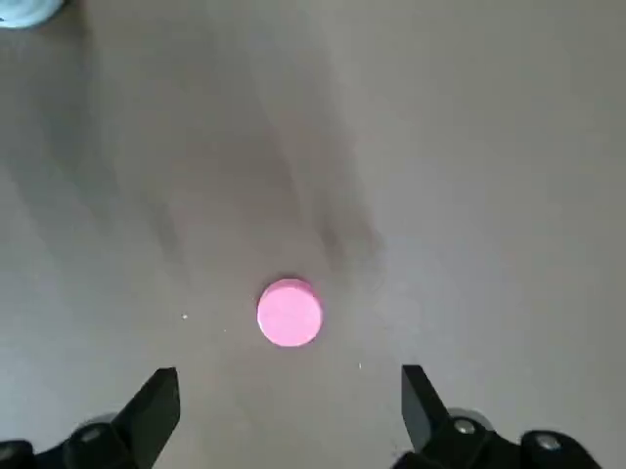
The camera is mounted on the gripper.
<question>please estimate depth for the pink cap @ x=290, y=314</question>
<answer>About 224 millimeters from the camera.</answer>
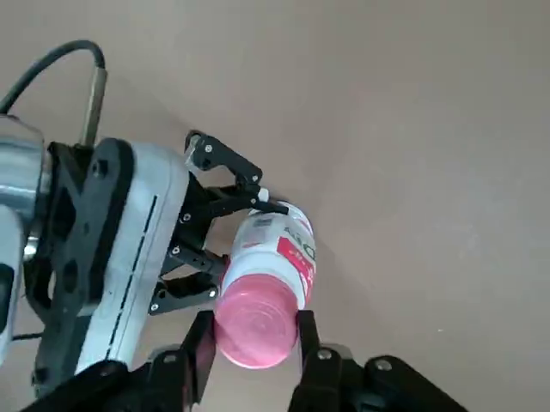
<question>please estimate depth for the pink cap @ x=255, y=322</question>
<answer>About 141 millimeters from the camera.</answer>
